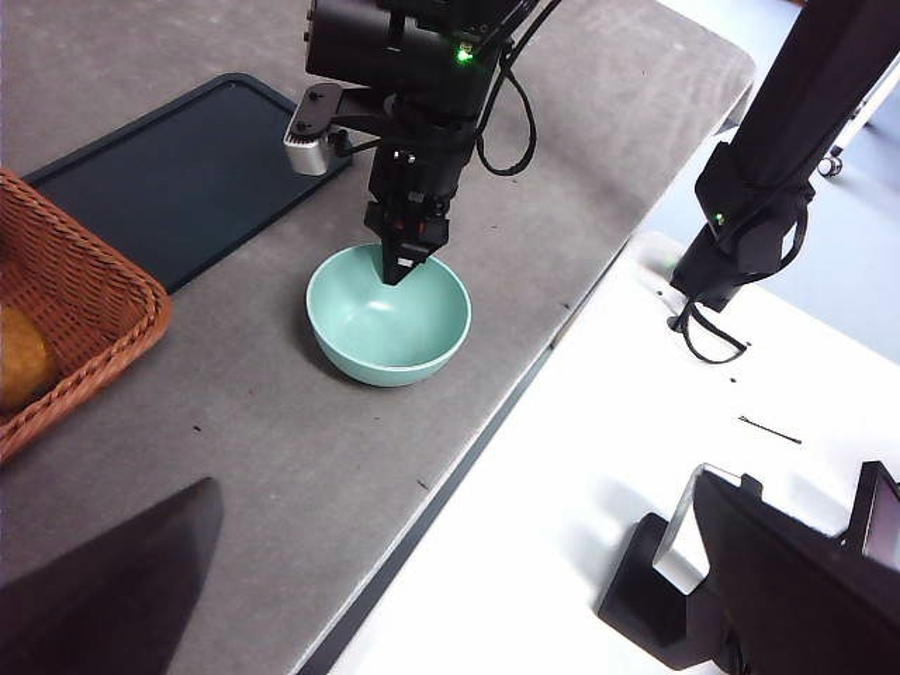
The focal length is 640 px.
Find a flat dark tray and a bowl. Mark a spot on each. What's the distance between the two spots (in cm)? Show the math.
Flat dark tray: at (183, 177), depth: about 55.6 cm
Bowl: at (387, 311), depth: about 51.6 cm
Offset across the image: about 21.6 cm
Depth offset = 55.6 - 51.6 = 4.0 cm
Distance = sqrt(offset across the image^2 + depth offset^2) = sqrt(21.6^2 + 4.0^2) = 22.0 cm
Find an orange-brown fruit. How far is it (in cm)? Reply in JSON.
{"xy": [23, 360], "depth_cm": 38.3}
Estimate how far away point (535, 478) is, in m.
0.467
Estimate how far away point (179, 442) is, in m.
0.427
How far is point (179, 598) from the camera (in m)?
0.106
